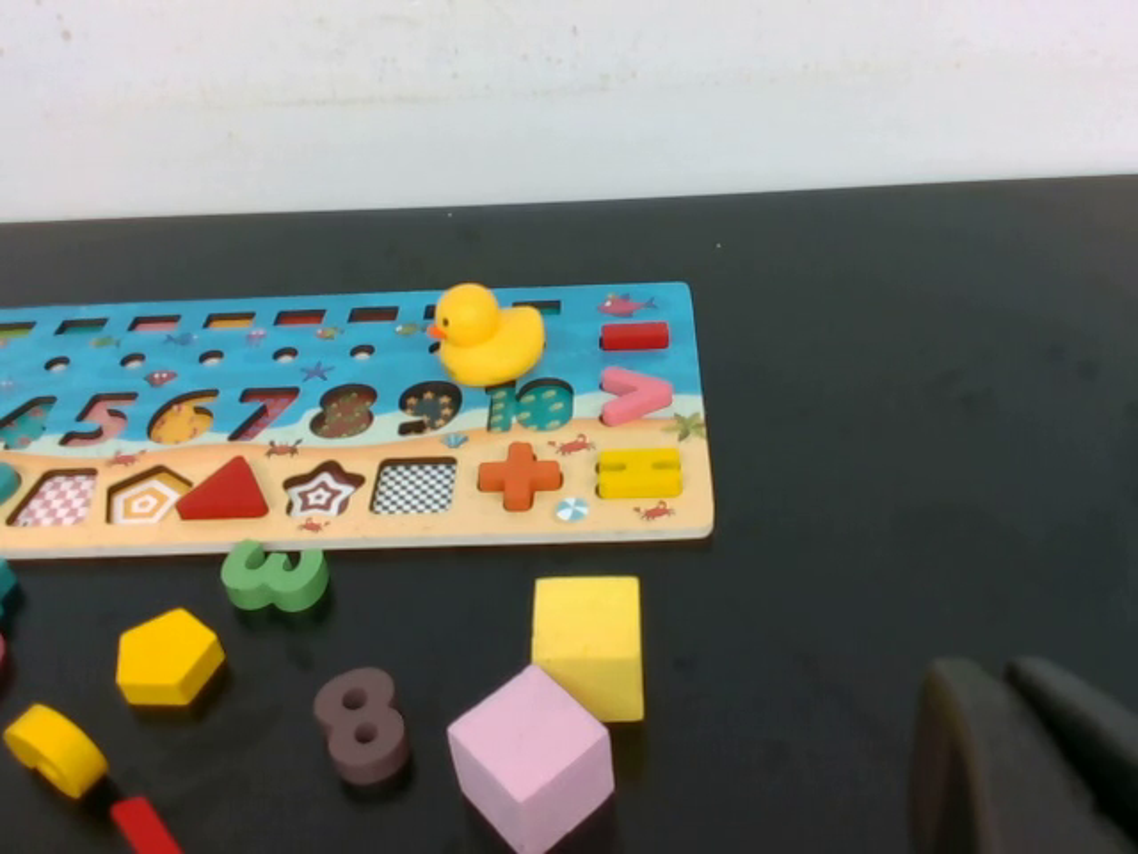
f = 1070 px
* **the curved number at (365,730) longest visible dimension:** 4 cm
